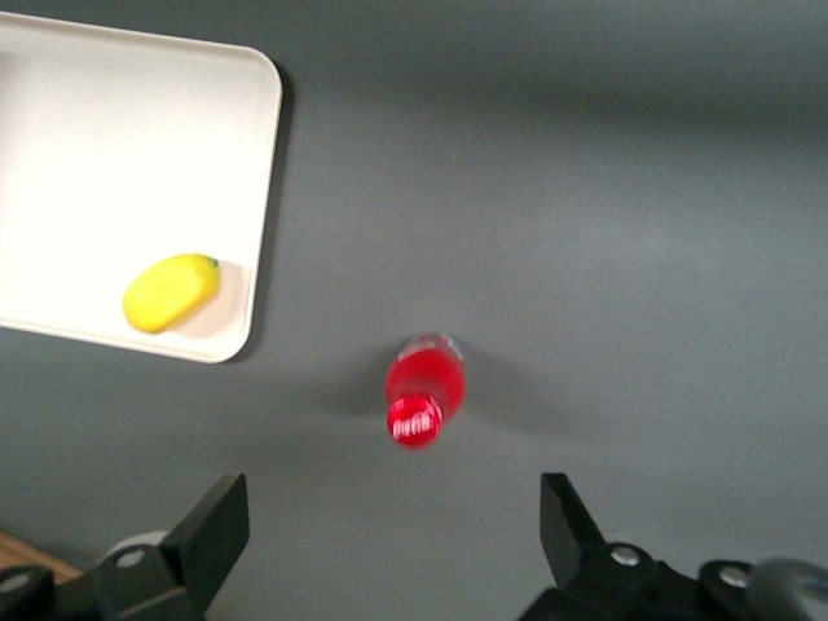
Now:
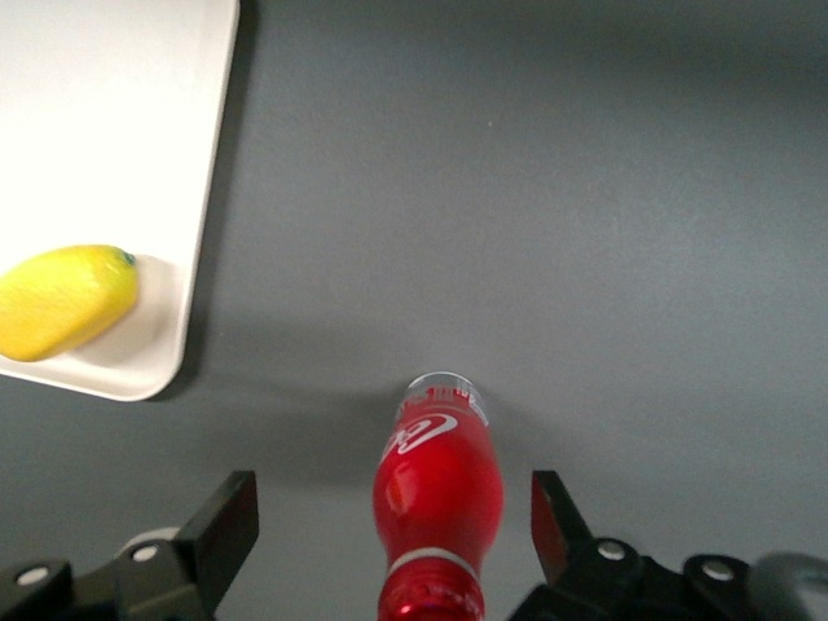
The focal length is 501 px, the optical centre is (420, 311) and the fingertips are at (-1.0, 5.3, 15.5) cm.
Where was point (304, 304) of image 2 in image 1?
[333, 289]
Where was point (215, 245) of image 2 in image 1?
[270, 251]
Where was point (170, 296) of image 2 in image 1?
[240, 288]
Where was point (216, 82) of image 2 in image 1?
[268, 140]
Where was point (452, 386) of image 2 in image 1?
[436, 334]
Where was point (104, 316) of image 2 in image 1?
[200, 301]
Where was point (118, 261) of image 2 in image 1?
[209, 263]
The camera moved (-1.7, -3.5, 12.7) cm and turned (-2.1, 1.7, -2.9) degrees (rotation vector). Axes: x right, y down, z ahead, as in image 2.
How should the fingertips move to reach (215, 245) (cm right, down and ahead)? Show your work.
Match in image 1: (270, 251)
Lens distortion: small
Without the rotation = (270, 251) rotated by (2.1, -1.7, 2.9) degrees = (257, 224)
Shift in x = 257 - 215 = 42 px
Pixels from centre = 257 - 420 = -163 px
Depth = (focal length * move right - pixels from centre * move ahead) / shift = (501 * (-1.7) - (-163) * 12.7) / 42 = (-851.7 - (-2070.1)) / 42 = 1218.4 / 42 = 29.0 cm
Right of the camera = (x - centre x) * depth / focal length = (215 - 420) * 29.0 / 501 = -11.9 cm
Down from the camera = (y - centre y) * depth / focal length = (245 - 311) * 29.0 / 501 = -3.8 cm
Offset = (right, down, depth) - fingertips = (-11.9, -3.8, 29.0) - (-1.0, 5.3, 15.5) = (-10.9, -9.1, 13.5) cm
Would closing now pinch that exact spot? no
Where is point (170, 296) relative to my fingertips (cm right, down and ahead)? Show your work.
Match in image 1: (240, 288)
Lens distortion: small
Without the rotation = (240, 288) rotated by (2.1, -1.7, 2.9) degrees = (224, 260)
Shift in x = 224 - 170 = 54 px
Pixels from centre = 224 - 420 = -196 px
Depth = (focal length * move right - pixels from centre * move ahead) / shift = (501 * (-1.7) - (-196) * 12.7) / 54 = (-851.7 - (-2489.2)) / 54 = 1637.5 / 54 = 30.3 cm
Right of the camera = (x - centre x) * depth / focal length = (170 - 420) * 30.3 / 501 = -15.1 cm
Down from the camera = (y - centre y) * depth / focal length = (296 - 311) * 30.3 / 501 = -0.9 cm
Offset = (right, down, depth) - fingertips = (-15.1, -0.9, 30.3) - (-1.0, 5.3, 15.5) = (-14.1, -6.2, 14.8) cm
Would closing now pinch that exact spot? no
